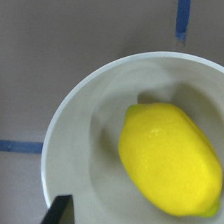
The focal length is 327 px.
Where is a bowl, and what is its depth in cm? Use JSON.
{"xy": [163, 58], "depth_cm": 19.4}
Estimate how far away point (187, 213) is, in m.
0.222
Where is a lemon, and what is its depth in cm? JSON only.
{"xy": [170, 159], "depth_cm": 21.1}
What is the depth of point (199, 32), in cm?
25.7
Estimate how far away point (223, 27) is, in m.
0.256
